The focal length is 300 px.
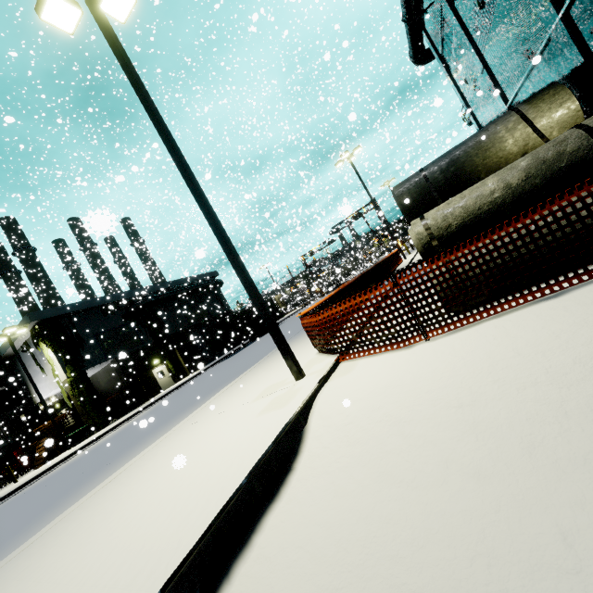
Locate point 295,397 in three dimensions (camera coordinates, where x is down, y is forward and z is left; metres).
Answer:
(1.75, 5.16, 0.02)

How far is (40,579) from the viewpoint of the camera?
362cm

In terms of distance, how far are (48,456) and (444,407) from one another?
31088 millimetres

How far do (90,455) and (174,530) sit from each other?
15710mm

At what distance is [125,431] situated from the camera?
54.2ft

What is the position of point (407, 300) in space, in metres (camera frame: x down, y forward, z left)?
(0.07, 4.74, -1.77)

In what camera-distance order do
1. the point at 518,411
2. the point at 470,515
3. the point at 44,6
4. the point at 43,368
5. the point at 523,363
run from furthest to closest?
1. the point at 43,368
2. the point at 44,6
3. the point at 523,363
4. the point at 518,411
5. the point at 470,515

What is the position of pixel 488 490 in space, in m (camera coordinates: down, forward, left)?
(1.42, 2.18, -1.41)

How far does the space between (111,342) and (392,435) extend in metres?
30.9

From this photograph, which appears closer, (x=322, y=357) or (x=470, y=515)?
(x=470, y=515)

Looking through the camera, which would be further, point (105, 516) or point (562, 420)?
point (105, 516)

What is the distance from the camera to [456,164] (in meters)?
10.3

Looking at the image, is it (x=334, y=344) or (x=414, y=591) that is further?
(x=334, y=344)

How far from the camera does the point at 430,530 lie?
7.02 feet

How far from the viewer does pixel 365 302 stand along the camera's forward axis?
5160 millimetres

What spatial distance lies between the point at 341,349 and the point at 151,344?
29.6 m

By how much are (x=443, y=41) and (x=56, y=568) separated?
3047 cm

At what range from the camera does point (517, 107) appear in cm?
965

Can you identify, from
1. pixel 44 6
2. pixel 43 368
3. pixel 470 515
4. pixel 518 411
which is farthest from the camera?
pixel 43 368

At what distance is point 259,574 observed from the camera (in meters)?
2.59

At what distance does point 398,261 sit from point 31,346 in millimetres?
31963

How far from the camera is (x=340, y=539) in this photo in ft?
8.07

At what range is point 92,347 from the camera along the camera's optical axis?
26.2 m
